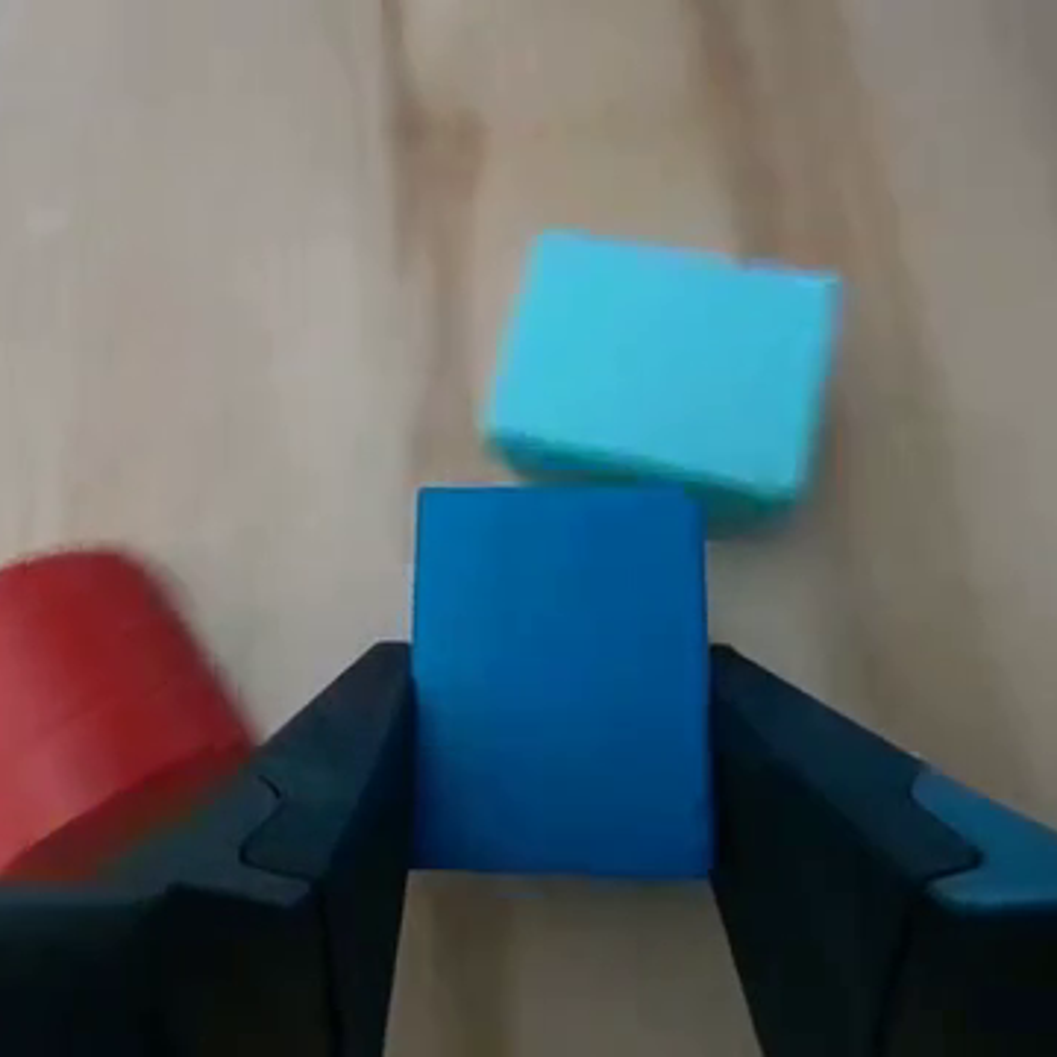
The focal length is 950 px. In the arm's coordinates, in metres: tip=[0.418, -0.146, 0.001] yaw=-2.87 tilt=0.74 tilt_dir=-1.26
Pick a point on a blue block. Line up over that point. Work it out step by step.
Blue block: at (556, 626)
Going straight down, the gripper lands at: (545, 704)
Offset right in the image ~ 0.000 m
Offset up in the image ~ 0.003 m
Image right, in the arm's axes = (cos(yaw), sin(yaw)) = (cos(-2.87), sin(-2.87)) = (-0.963, -0.268)
Image up, in the arm's axes = (-sin(yaw), cos(yaw)) = (0.268, -0.963)
Move = offset right * image right + offset up * image up = 0.000 * (-0.963, -0.268) + 0.003 * (0.268, -0.963) = (0.001, -0.003) m
Goal = tip + move = (0.418, -0.146) + (0.001, -0.003) = (0.419, -0.149) m
Distance to move = sqrt(0.001**2 + (-0.003)**2) = 0.003 m
Lined up before the move (within 0.02 m)? 0.003 < 0.02, so yes
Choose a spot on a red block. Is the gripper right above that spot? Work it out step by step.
Red block: at (42, 700)
Going straight down, the gripper lands at: (545, 704)
Offset right in the image ~ -0.052 m
Offset up in the image ~ -0.002 m
Image right, in the arm's axes = (cos(yaw), sin(yaw)) = (cos(-2.87), sin(-2.87)) = (-0.963, -0.268)
Image up, in the arm's axes = (-sin(yaw), cos(yaw)) = (0.268, -0.963)
Move = offset right * image right + offset up * image up = -0.052 * (-0.963, -0.268) + (-0.002) * (0.268, -0.963) = (0.050, 0.016) m
Goal = tip + move = (0.418, -0.146) + (0.050, 0.016) = (0.468, -0.130) m
Distance to move = sqrt(0.050**2 + 0.016**2) = 0.052 m
Lined up (within 0.02 m)? 0.052 >= 0.02, so no
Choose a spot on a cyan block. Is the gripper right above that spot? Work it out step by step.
Cyan block: at (662, 377)
Going straight down, the gripper lands at: (545, 704)
Offset right in the image ~ 0.014 m
Offset up in the image ~ 0.034 m
Image right, in the arm's axes = (cos(yaw), sin(yaw)) = (cos(-2.87), sin(-2.87)) = (-0.963, -0.268)
Image up, in the arm's axes = (-sin(yaw), cos(yaw)) = (0.268, -0.963)
Move = offset right * image right + offset up * image up = 0.014 * (-0.963, -0.268) + 0.034 * (0.268, -0.963) = (-0.004, -0.036) m
Goal = tip + move = (0.418, -0.146) + (-0.004, -0.036) = (0.414, -0.182) m
Distance to move = sqrt((-0.004)**2 + (-0.036)**2) = 0.036 m
Lined up (within 0.02 m)? 0.036 >= 0.02, so no
